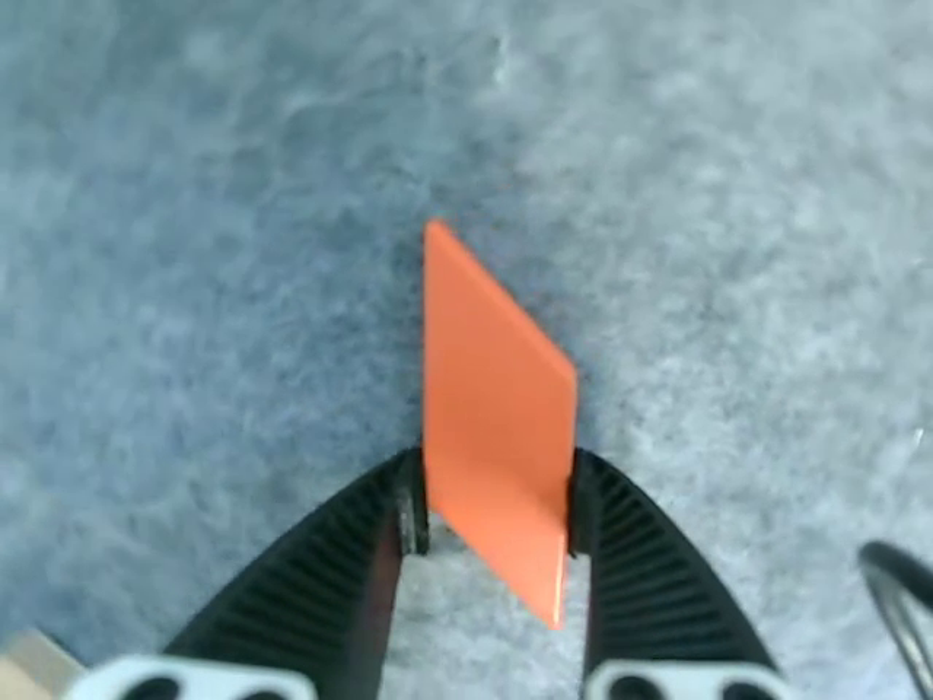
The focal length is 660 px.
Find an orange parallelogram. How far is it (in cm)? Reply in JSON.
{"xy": [500, 385], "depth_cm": 10.5}
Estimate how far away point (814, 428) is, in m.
0.119
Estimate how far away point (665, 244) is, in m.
0.111
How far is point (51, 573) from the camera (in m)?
0.127
